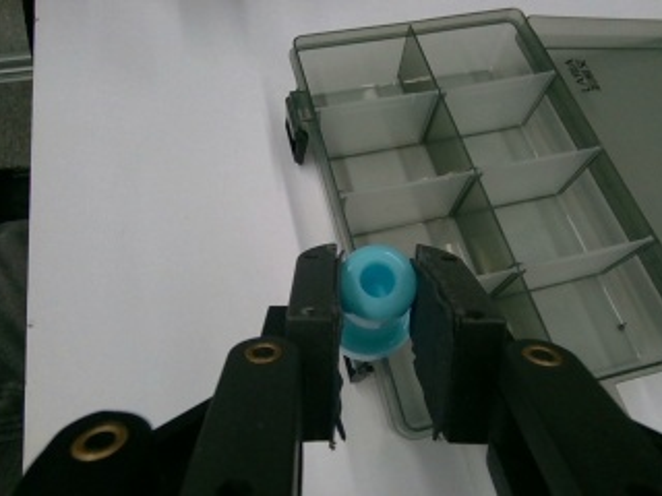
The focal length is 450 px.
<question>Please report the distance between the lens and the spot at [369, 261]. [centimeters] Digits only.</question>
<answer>8.5</answer>
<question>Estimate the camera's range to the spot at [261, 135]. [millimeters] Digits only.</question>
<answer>254</answer>
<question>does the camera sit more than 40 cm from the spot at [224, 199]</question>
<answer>no</answer>
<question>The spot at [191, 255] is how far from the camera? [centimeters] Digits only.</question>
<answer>22.2</answer>
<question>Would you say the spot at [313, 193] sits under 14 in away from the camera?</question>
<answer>yes</answer>
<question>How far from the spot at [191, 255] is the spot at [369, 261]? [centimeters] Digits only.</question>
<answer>15.7</answer>
